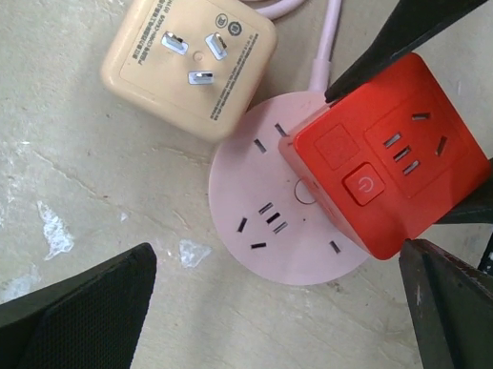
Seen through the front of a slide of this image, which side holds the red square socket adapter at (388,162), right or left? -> right
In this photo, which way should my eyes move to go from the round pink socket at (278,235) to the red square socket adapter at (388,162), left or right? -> right
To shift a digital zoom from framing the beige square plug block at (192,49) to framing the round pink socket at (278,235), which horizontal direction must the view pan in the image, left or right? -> right
